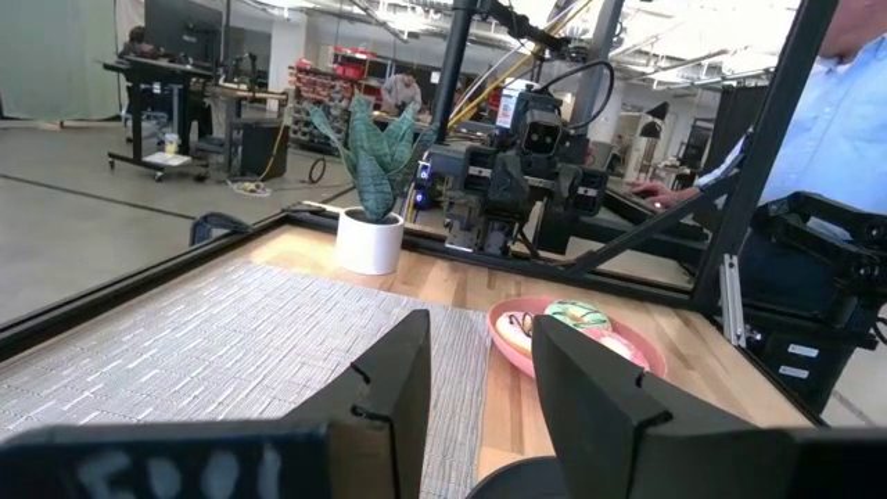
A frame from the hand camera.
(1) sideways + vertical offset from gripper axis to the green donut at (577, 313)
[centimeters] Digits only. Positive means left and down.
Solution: [-13.8, 18.6]
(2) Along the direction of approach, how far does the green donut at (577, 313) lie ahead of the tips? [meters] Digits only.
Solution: 0.366
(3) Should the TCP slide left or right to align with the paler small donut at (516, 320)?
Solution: right
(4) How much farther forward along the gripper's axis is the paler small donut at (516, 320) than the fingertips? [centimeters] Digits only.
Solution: 33.4
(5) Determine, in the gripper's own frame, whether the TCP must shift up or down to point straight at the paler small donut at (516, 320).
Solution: down
